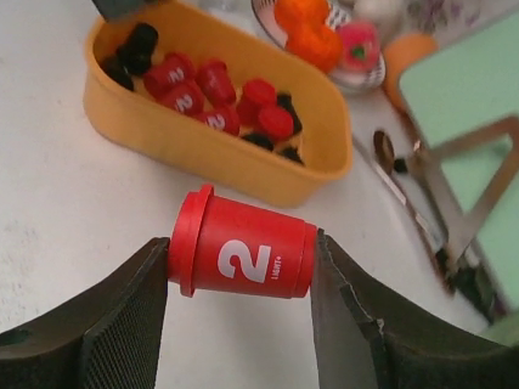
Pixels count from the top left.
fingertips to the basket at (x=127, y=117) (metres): 0.245
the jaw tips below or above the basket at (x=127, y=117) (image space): below
